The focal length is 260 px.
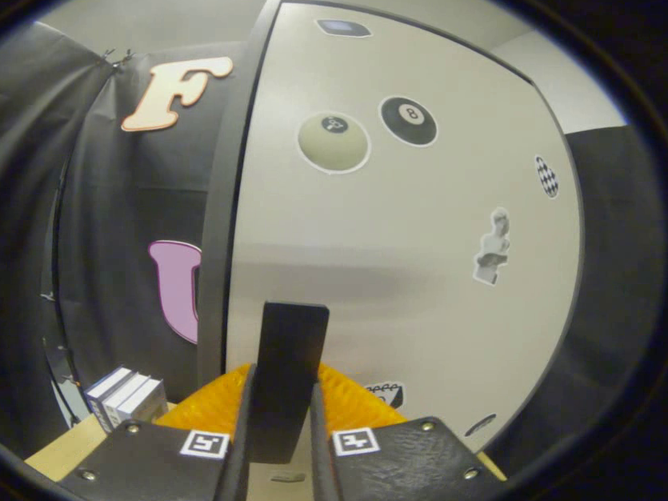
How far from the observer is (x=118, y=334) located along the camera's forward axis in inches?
17.66

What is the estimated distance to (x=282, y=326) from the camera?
0.110 meters

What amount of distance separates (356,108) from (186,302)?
0.515m

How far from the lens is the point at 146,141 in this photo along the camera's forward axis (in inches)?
17.78

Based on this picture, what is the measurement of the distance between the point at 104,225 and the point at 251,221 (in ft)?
1.874

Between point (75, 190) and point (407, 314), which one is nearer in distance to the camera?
point (407, 314)

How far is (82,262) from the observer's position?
424 millimetres

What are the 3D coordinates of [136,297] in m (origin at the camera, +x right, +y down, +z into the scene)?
(-0.439, 0.119, 0.459)

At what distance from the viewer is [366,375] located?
6.11 inches

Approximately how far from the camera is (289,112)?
0.145 metres

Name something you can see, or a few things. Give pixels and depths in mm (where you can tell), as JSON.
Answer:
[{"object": "small bust sticker", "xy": [492, 248], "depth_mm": 172}, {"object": "cream ball sticker", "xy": [334, 142], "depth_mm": 149}, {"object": "light wooden desk", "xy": [67, 448]}, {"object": "black eight-ball sticker", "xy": [408, 121], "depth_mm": 160}, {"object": "flat black handle", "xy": [289, 372], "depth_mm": 108}, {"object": "cabinet door", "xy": [399, 244], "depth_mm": 155}]

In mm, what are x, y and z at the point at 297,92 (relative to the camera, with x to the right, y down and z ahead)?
(-19, -123, 146)

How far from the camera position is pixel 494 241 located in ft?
0.568

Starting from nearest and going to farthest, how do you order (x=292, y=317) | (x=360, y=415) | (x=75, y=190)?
(x=360, y=415) → (x=292, y=317) → (x=75, y=190)

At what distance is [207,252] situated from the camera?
138mm

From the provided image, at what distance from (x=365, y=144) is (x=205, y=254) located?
0.125m

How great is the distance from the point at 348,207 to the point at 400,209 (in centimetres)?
3.4

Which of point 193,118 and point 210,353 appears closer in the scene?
point 210,353
